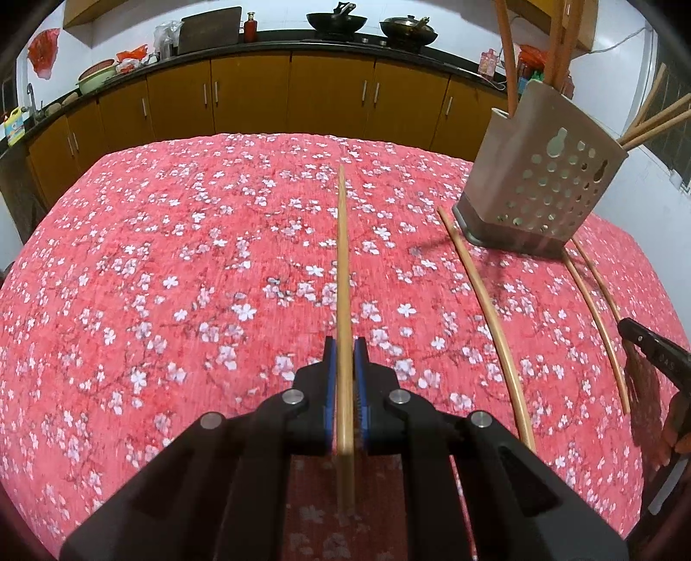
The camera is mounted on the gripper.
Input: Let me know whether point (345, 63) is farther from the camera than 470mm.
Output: Yep.
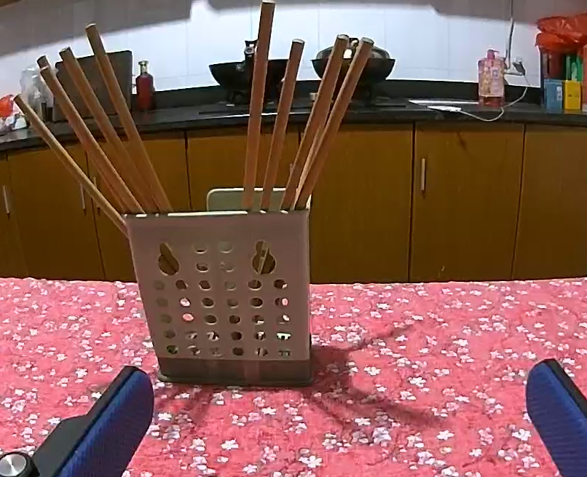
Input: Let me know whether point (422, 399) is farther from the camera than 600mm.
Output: Nope.
